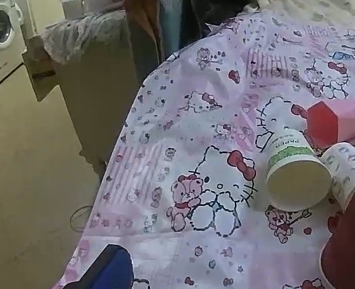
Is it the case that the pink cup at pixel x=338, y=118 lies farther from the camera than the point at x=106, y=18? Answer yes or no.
no
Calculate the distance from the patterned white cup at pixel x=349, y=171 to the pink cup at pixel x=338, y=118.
Roughly 108 millimetres.
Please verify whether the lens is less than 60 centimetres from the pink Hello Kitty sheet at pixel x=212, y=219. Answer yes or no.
yes
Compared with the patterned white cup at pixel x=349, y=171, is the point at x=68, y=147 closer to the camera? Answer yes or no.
no
